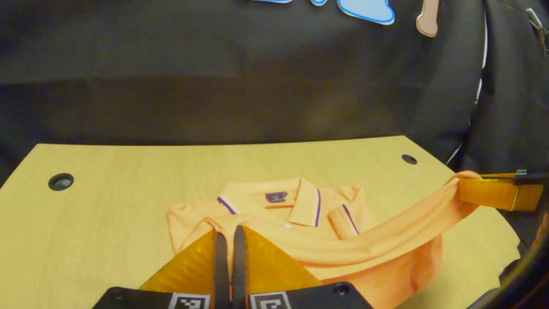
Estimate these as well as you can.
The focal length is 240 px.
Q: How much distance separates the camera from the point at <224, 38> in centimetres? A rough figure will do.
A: 40 cm
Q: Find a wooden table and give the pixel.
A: <90, 224>
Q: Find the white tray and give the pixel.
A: white tray not found
